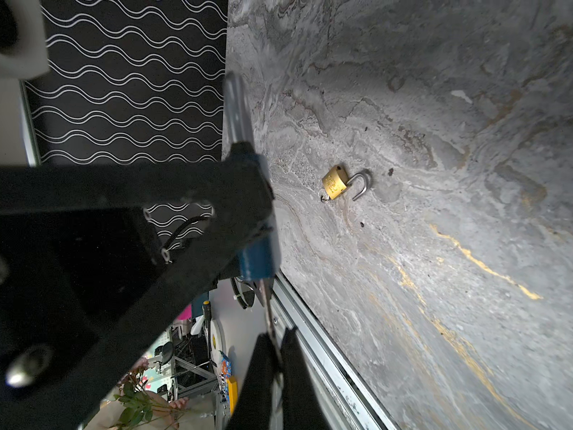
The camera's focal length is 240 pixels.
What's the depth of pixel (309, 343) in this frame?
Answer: Pixel (309, 343) sits about 31.6 centimeters away.
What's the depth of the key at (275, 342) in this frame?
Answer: The key at (275, 342) sits about 8.8 centimeters away.
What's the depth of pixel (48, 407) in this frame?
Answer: Pixel (48, 407) sits about 4.9 centimeters away.
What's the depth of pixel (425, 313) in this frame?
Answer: Pixel (425, 313) sits about 18.4 centimeters away.
